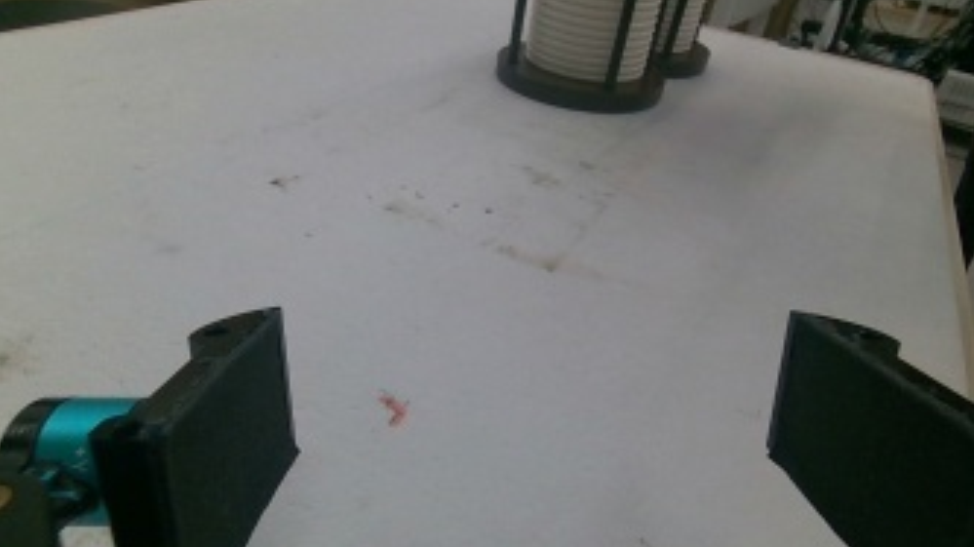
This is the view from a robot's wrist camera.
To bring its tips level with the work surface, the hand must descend 4.9 cm.
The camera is 12.6 cm above the work surface.
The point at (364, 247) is 0.0 cm above the work surface.
